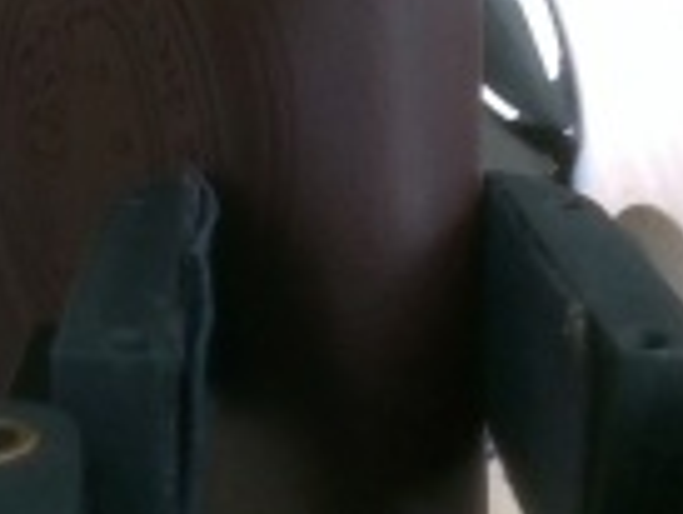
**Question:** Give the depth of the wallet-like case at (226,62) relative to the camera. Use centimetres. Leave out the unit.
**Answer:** 9.6

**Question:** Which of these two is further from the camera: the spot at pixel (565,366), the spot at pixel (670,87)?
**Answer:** spot at pixel (670,87)

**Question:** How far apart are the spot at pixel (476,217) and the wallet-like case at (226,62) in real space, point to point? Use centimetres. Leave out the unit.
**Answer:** 2.6

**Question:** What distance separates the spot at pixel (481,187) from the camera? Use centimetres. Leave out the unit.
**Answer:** 9.9

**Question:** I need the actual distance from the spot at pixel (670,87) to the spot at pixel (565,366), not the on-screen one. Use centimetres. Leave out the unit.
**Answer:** 31.9

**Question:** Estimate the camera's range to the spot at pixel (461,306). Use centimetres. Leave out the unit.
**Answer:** 9.7

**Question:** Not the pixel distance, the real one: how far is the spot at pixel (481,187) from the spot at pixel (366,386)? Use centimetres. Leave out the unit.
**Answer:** 2.1

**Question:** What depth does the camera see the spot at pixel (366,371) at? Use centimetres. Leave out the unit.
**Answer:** 9.5

